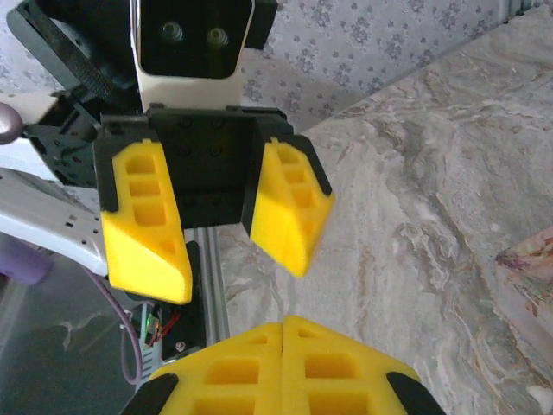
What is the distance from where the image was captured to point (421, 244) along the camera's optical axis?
42.5 centimetres

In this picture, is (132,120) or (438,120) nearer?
(132,120)

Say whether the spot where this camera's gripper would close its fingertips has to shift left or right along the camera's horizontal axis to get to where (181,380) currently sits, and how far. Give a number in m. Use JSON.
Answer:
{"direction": "left", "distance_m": 0.019}

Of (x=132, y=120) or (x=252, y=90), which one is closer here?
(x=132, y=120)

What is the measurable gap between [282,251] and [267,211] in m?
0.023

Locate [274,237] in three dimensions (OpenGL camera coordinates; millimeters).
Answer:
(-2, -14, -159)

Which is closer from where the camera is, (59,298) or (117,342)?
(117,342)

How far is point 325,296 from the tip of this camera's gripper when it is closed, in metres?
0.359

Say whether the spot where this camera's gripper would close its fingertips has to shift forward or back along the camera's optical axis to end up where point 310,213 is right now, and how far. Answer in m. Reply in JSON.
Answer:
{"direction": "forward", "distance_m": 0.049}

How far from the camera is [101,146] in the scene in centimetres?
13.1

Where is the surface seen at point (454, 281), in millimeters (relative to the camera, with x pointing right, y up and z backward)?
(201, -83, -380)

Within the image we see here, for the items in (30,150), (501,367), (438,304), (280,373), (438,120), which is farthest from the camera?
(438,120)

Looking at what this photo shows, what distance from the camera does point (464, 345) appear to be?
0.339m

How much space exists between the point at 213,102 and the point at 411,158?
0.416 metres

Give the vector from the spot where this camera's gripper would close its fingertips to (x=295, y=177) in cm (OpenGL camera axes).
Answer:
(0.7, 4.9, -6.3)

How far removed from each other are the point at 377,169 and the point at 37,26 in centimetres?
45.5

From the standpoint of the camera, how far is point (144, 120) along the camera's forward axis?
0.524 ft

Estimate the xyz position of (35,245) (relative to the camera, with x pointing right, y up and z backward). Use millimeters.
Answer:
(-548, -86, -757)

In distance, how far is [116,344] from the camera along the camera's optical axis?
54.4cm

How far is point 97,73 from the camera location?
19.8 centimetres

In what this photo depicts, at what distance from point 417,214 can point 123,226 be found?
16.39 inches

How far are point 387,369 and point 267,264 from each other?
1.483 feet

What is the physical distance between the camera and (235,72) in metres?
0.162

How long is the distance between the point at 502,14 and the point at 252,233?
786 millimetres

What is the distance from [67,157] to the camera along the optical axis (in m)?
0.246

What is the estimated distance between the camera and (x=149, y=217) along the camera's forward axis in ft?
0.402

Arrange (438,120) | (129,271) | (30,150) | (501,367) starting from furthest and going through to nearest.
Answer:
1. (438,120)
2. (501,367)
3. (30,150)
4. (129,271)
